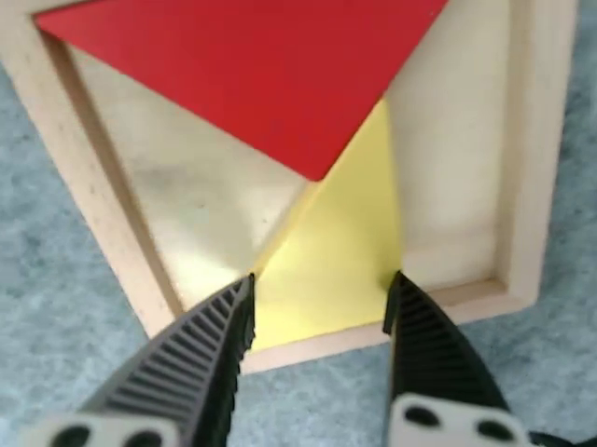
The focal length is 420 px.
**Question:** i need the depth for the yellow triangle near 336,261
(A) 66 mm (B) 123 mm
**Answer:** B

**Question:** Does the red triangle near 270,74 sit beyond the 180 mm mark from the camera?
(A) No (B) Yes
**Answer:** A

**Question:** Depth reading at the spot at pixel 255,259?
(A) 124 mm (B) 270 mm (C) 57 mm
**Answer:** A

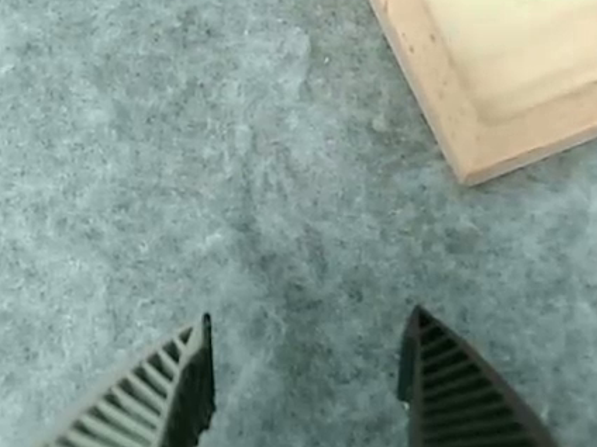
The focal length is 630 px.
**Question:** i need the depth for the square wooden tray near 449,100
(A) 153 mm (B) 104 mm
**Answer:** A

**Question:** Does the spot at pixel 126,179 sit beyond the 400 mm mark from the camera?
(A) Yes (B) No
**Answer:** B

**Question:** Depth reading at the spot at pixel 592,73?
(A) 241 mm (B) 155 mm
**Answer:** B

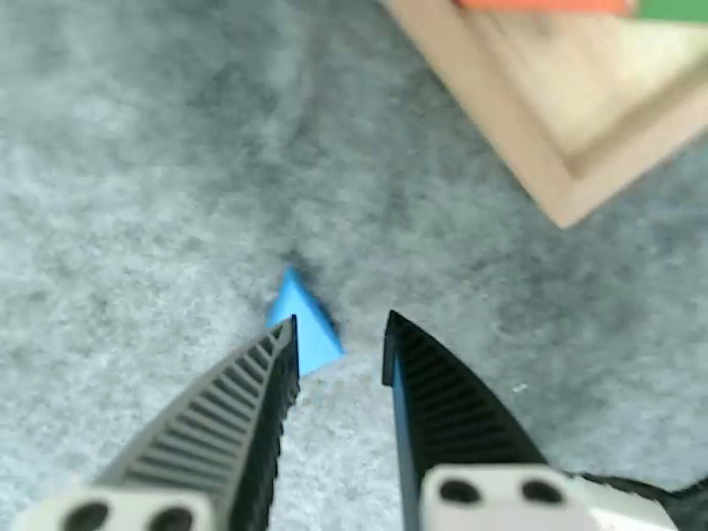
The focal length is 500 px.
**Question:** i need the depth for the spot at pixel 642,41
(A) 56 mm (B) 245 mm (C) 117 mm
**Answer:** C

**Question:** Does the spot at pixel 94,441 sit beyond the 100 mm mark from the camera?
(A) No (B) Yes
**Answer:** B

**Question:** Depth reading at the spot at pixel 381,416?
(A) 51 mm (B) 174 mm (C) 77 mm (D) 116 mm
**Answer:** B

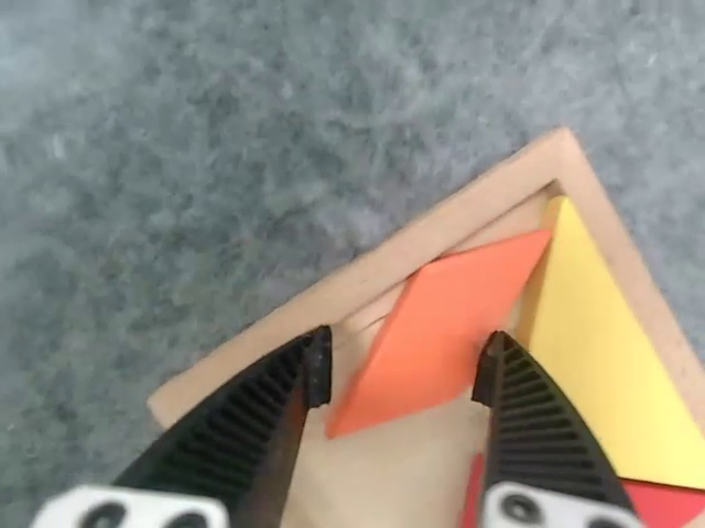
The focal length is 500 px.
**Question:** i need the depth for the yellow triangle near 600,352
(A) 61 mm (B) 133 mm
**Answer:** B

**Question:** Does the orange parallelogram near 452,309 sit beyond the 200 mm mark from the camera?
(A) No (B) Yes
**Answer:** A

**Question:** Depth reading at the wooden tray near 441,235?
(A) 46 mm (B) 28 mm (C) 126 mm (D) 76 mm
**Answer:** C

